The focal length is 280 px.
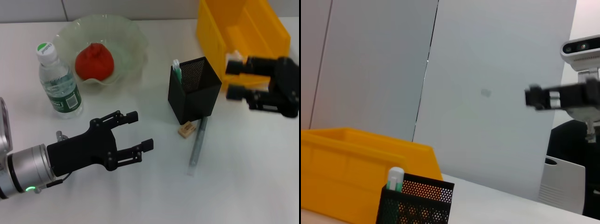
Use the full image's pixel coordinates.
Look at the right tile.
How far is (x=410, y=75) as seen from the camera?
824 mm

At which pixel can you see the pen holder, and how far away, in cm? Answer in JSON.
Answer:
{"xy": [418, 203], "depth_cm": 28.2}

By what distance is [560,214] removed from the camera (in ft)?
2.194

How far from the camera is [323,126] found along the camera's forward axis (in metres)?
0.555

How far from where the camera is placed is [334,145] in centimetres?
42.4

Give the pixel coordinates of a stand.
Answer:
(593, 74)

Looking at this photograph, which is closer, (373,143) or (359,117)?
(373,143)

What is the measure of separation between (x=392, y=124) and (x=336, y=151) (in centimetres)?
36.1

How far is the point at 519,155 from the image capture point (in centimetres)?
83.5

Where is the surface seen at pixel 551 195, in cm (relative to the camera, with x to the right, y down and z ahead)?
(57.7, 45.7, 159.0)

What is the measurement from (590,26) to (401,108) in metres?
1.663

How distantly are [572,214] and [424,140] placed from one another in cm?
45.5

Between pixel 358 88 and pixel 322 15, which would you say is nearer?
pixel 322 15

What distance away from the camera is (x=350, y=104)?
613 mm

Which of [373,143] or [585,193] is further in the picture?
[585,193]

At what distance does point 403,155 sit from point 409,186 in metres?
0.191

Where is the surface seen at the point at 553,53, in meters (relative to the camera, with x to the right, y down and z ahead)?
(0.303, -0.170, 0.816)

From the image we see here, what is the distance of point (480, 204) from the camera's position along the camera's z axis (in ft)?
2.060

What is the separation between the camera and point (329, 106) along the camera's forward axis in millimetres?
561
